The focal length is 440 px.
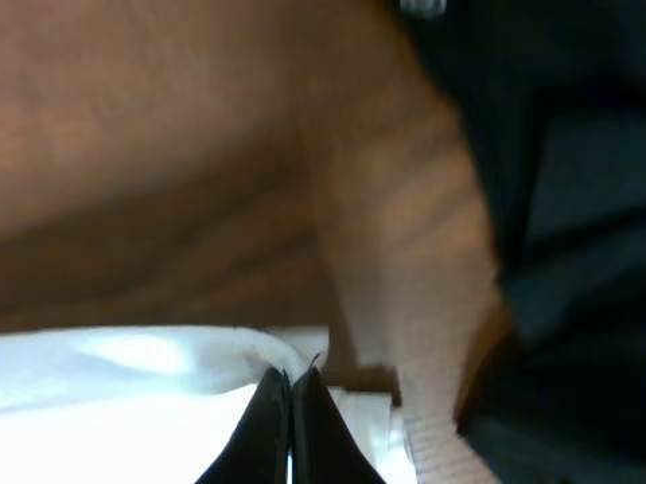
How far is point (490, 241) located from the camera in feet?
0.58

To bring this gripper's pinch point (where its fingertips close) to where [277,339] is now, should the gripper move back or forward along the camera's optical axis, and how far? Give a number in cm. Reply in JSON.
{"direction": "forward", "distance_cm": 9.1}

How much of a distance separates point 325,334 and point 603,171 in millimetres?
115

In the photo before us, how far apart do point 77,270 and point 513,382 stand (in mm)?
183

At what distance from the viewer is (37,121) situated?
0.17m

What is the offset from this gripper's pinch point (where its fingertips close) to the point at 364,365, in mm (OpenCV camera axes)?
(24, 18, 94)

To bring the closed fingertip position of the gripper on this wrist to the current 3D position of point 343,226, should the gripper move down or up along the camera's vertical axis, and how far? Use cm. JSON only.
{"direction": "up", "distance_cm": 4.1}

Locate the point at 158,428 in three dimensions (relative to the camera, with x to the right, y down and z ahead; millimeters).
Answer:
(-73, 82, 187)

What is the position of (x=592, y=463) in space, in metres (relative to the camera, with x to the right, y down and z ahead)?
(0.080, 0.066, 0.136)

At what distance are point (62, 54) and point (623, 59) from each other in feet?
0.62

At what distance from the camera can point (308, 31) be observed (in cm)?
16.0

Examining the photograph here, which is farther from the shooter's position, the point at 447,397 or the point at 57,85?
the point at 447,397

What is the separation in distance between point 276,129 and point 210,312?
81 millimetres

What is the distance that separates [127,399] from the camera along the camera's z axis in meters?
0.18

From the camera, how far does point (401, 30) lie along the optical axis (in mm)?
161

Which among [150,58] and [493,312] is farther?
[493,312]

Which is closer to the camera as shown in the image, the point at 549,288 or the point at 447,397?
the point at 549,288

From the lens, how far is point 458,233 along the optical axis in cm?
17.7

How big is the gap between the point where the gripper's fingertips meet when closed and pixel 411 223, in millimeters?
100

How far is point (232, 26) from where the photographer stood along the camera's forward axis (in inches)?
6.28

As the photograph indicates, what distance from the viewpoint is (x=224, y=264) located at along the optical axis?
17.9 cm

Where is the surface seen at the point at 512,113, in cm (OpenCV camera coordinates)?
(6.3, -4.3, 15.0)

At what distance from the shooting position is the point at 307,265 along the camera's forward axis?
7.07 inches

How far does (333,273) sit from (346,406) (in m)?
0.06
